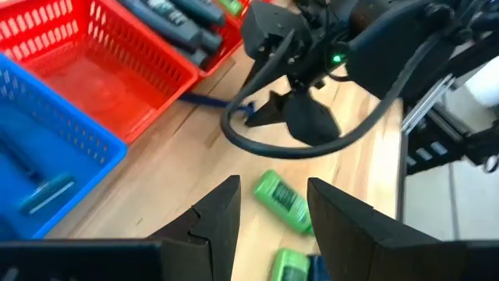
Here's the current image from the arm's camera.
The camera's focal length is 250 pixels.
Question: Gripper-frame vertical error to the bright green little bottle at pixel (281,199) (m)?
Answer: Shift 0.110 meters down.

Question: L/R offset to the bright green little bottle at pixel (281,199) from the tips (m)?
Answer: 0.025 meters to the right, roughly.

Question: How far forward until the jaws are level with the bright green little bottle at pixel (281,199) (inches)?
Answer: Close to 6.4 inches.

